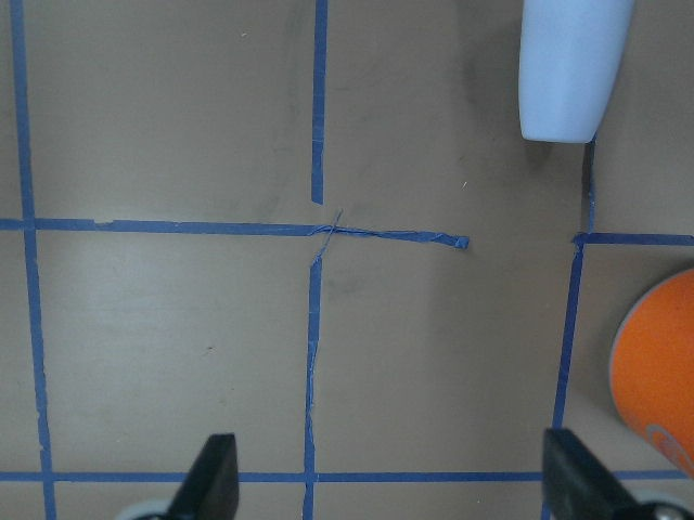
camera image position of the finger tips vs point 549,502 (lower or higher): Higher.
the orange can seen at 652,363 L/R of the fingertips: Right.
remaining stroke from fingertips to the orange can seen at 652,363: 9 inches.
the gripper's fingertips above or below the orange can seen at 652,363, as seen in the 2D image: Below.
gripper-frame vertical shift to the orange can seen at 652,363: 2 inches down.
